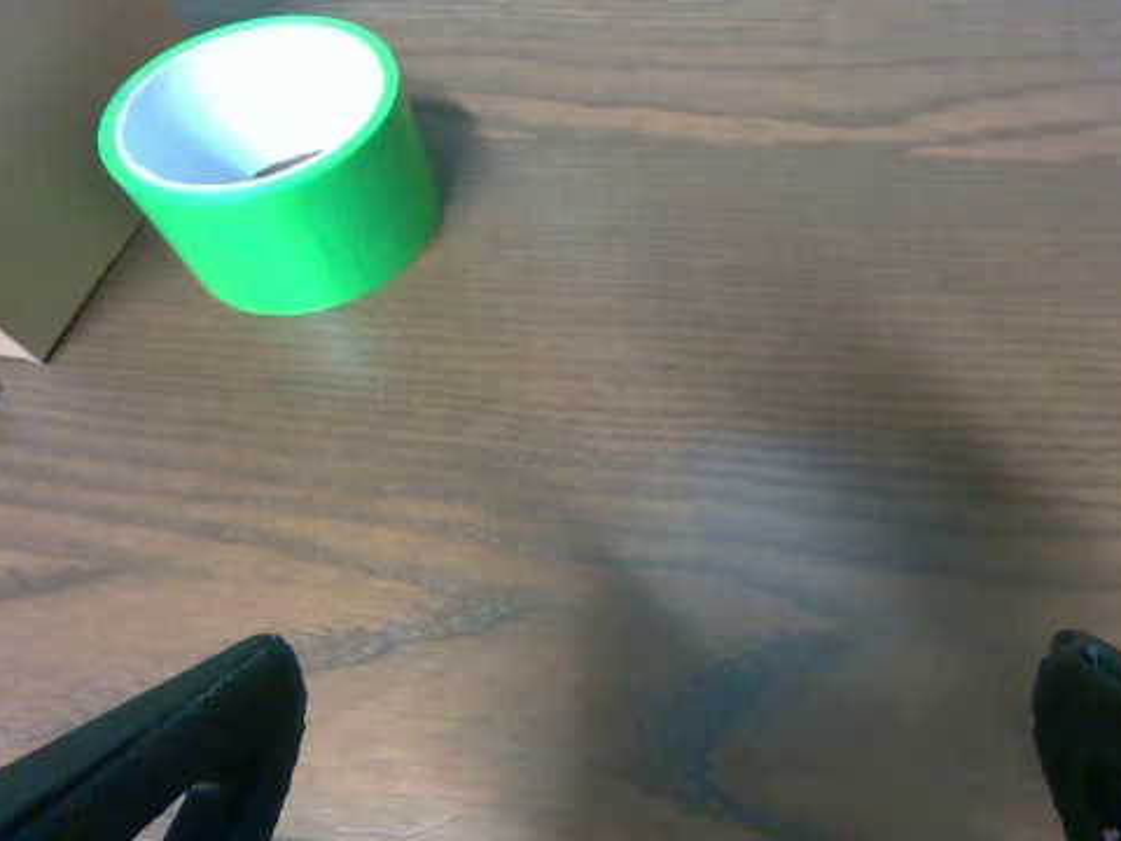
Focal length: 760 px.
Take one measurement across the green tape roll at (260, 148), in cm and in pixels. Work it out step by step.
True size ≈ 8.0 cm
Edges: (143, 211), (412, 123)
Size in the image = √((412 − 143)² + (211 − 123)²) = 283 px
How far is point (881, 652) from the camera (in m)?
0.19
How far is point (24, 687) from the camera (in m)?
0.19
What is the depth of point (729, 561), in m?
0.20
